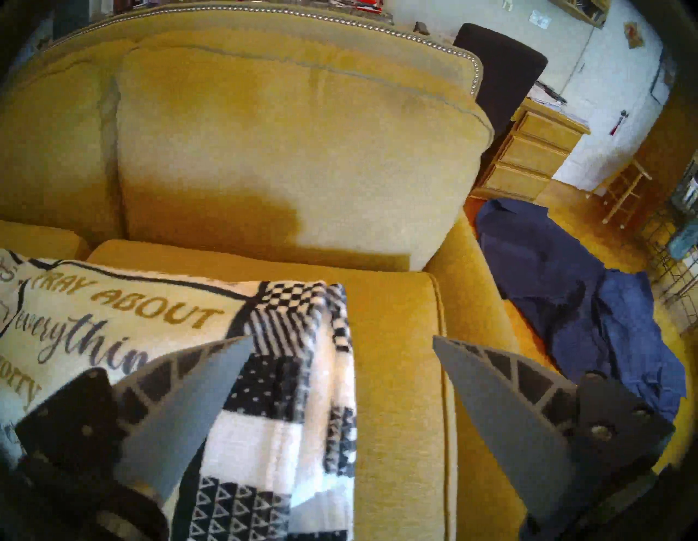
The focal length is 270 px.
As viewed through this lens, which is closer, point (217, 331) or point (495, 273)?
point (217, 331)

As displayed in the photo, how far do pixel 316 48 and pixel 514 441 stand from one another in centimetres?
51.4

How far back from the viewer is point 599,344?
3.969ft

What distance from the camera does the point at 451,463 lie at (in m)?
0.27

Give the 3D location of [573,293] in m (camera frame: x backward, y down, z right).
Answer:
(-1.367, 0.152, 1.334)

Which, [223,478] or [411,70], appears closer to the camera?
[223,478]

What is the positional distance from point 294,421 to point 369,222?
1.053 feet

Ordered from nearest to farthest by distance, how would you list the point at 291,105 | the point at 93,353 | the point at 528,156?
the point at 93,353 → the point at 291,105 → the point at 528,156

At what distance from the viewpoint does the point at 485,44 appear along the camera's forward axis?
0.88 metres

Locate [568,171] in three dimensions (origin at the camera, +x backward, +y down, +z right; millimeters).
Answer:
(-2179, -915, 2128)

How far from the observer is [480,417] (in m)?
0.08

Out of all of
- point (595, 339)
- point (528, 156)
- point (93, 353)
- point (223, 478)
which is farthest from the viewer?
point (528, 156)

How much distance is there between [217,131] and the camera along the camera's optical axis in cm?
35.9

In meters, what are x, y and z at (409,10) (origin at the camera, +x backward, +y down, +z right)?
(-1.338, -1.565, 0.396)

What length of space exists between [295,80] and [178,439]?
1.401 feet

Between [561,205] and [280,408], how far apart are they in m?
2.72

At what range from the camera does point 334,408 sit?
19.0 centimetres

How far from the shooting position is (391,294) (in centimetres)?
38.8

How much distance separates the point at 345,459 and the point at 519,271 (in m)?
1.59

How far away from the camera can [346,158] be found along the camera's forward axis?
0.38 metres

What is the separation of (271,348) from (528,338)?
1403 mm

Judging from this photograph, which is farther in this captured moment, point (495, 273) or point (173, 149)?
point (495, 273)

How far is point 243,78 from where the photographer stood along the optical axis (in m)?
0.34
